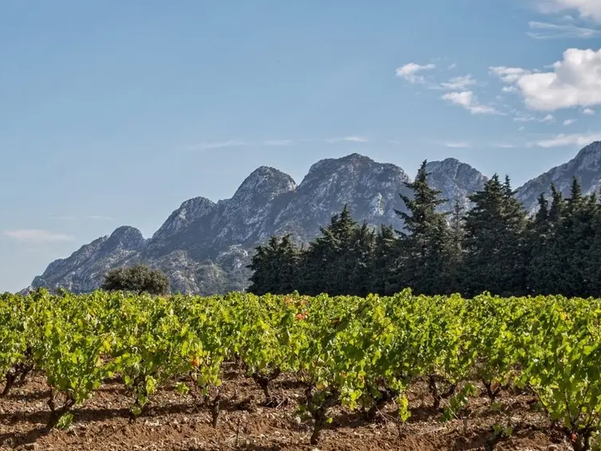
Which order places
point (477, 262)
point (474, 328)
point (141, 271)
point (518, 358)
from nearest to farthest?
point (518, 358), point (474, 328), point (477, 262), point (141, 271)

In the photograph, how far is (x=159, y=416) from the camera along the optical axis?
1019 cm

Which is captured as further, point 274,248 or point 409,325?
point 274,248

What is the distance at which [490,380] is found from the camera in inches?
367

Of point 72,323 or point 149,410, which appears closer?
point 149,410

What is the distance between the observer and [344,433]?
9118 millimetres

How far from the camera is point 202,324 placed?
33.4 ft

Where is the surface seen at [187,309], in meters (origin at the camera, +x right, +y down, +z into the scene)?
(-2.39, 1.78, 12.94)

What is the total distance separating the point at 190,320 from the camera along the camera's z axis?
36.3 ft

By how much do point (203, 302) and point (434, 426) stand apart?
8701 mm

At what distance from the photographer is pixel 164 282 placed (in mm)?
58936

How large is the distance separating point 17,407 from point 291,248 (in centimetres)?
5013

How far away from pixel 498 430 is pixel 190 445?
404 centimetres

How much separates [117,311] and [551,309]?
346 inches

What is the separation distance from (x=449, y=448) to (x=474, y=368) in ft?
8.20

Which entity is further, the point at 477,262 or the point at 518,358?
the point at 477,262

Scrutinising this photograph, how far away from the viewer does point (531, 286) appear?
1784 inches

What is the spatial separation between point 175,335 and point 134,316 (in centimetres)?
233

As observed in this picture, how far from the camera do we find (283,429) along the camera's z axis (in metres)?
9.43

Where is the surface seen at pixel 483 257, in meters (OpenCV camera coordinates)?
(14.21, 2.50, 48.66)

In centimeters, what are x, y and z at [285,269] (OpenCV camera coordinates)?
(-151, 424, 5964)

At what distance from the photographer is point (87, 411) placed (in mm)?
10520

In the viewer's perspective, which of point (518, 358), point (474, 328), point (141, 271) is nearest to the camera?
point (518, 358)
